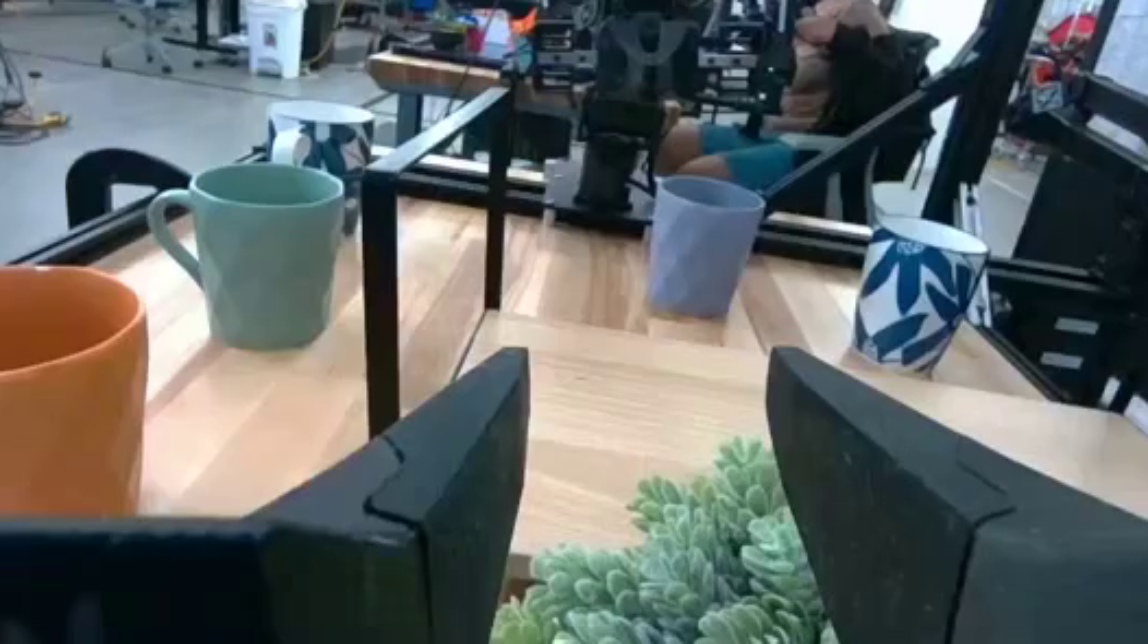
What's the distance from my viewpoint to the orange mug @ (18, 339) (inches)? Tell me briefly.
Seen from the camera, the orange mug @ (18, 339) lies at a depth of 11.3 in.
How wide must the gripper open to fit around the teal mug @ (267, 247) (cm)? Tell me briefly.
Width-wise, the teal mug @ (267, 247) comes in at 10.6 cm.
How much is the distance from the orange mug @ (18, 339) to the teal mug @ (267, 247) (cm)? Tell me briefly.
The distance of the orange mug @ (18, 339) from the teal mug @ (267, 247) is about 13.6 cm.
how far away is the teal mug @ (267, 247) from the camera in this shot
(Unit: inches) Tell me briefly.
The teal mug @ (267, 247) sits 16.1 in from the camera.
